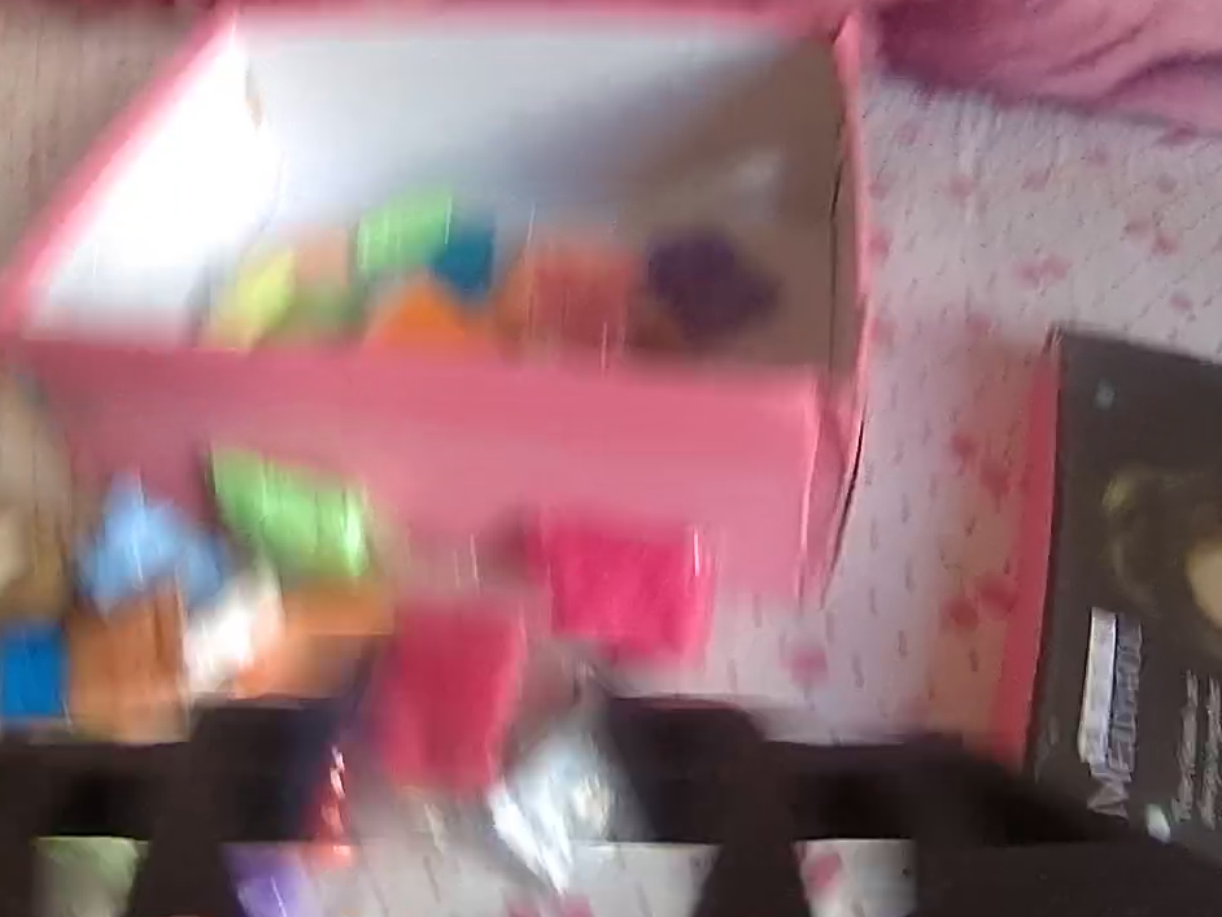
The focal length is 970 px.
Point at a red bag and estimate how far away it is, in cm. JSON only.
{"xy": [443, 689], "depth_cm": 25.7}
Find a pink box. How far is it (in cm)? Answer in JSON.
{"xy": [437, 407], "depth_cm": 26.4}
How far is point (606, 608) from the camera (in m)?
0.287
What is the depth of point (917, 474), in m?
0.326
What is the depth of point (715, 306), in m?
0.374
